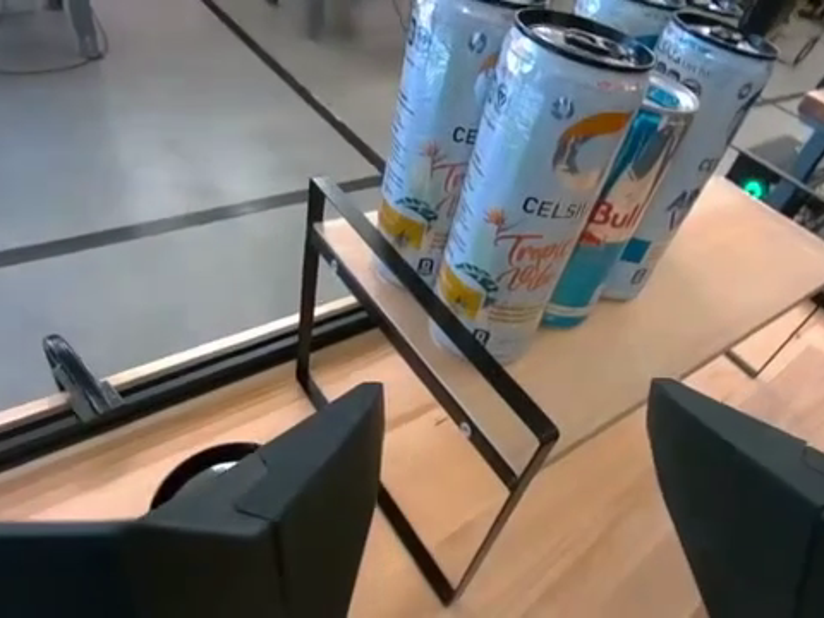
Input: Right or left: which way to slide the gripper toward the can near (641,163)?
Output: right
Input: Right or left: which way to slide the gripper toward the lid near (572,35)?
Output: right
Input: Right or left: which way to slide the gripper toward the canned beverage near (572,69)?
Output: right
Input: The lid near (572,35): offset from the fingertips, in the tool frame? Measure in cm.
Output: 2.9 cm to the right, 8.2 cm up, 12.9 cm forward
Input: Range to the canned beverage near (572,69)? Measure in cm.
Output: approx. 18.5 cm
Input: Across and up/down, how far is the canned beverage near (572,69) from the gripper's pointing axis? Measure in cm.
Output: 2.6 cm to the right, 6.9 cm up
